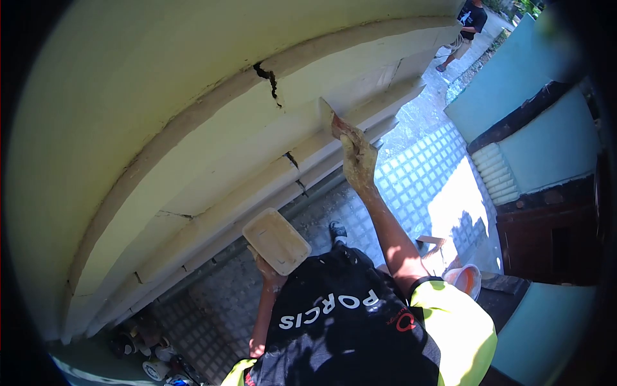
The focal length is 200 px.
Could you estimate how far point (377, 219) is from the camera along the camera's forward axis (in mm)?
399

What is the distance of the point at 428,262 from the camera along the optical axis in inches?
39.45

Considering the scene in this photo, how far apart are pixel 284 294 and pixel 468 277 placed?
3.879 feet

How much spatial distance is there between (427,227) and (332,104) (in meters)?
1.57

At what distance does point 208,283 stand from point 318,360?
1.52 meters

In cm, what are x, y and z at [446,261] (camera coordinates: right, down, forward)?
(90.3, 43.5, 100.3)

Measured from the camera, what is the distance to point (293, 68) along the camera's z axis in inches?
7.35

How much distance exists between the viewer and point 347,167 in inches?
14.60

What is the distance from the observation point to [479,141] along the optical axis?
1358 millimetres

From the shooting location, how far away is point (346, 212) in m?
1.54

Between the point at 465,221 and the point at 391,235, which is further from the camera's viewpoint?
the point at 465,221

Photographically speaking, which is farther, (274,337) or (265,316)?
(265,316)

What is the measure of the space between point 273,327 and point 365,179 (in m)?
0.34

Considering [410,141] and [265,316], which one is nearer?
[265,316]

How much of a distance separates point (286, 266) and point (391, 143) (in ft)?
4.99

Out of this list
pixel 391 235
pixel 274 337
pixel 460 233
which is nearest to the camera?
pixel 274 337

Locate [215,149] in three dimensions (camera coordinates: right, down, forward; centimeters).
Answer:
(-11.9, -5.7, 22.8)

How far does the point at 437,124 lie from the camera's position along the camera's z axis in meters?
1.62

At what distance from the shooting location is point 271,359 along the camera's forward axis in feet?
0.71

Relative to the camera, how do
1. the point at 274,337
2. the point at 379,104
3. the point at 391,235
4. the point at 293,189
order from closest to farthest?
the point at 274,337 < the point at 391,235 < the point at 379,104 < the point at 293,189

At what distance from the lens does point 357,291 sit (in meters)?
0.35

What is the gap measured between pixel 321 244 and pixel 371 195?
3.747 ft

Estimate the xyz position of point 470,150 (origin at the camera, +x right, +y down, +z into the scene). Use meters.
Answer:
(1.740, -0.473, 1.546)
